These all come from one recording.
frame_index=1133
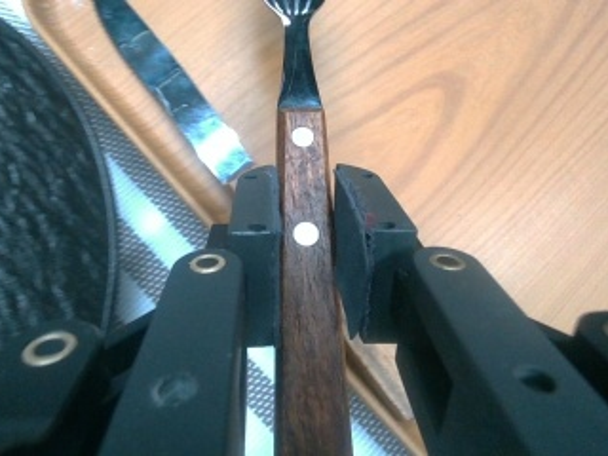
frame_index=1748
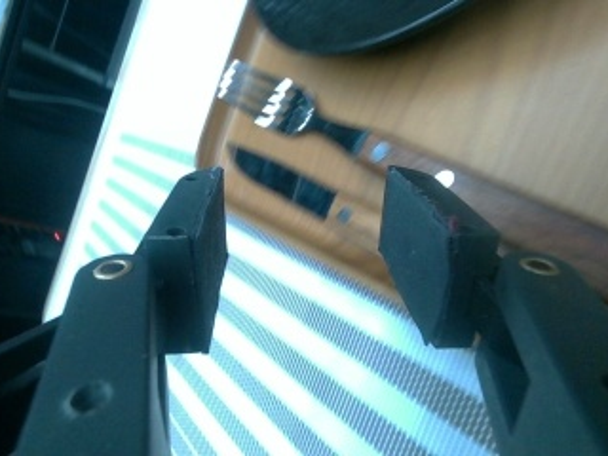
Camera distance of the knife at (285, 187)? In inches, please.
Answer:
7.7
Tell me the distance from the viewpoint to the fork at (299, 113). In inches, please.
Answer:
7.6
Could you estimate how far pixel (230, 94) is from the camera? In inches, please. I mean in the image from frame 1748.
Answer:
9.5
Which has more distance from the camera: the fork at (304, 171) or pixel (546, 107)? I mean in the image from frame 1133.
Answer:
pixel (546, 107)
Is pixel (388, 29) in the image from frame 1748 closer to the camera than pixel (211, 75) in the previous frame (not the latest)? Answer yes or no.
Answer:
yes
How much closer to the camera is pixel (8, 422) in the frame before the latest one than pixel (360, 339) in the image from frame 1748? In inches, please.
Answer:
4.2
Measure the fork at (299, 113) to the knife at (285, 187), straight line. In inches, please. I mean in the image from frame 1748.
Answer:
1.4
